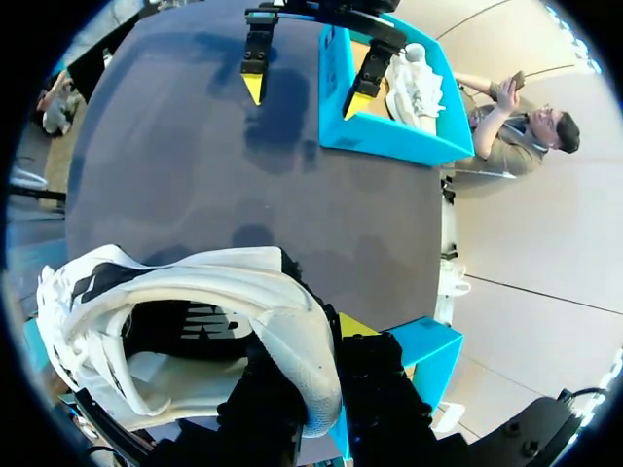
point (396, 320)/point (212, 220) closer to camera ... point (212, 220)
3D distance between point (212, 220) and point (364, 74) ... 12.1 in
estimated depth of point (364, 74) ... 5.4 in
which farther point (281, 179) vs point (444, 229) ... point (444, 229)
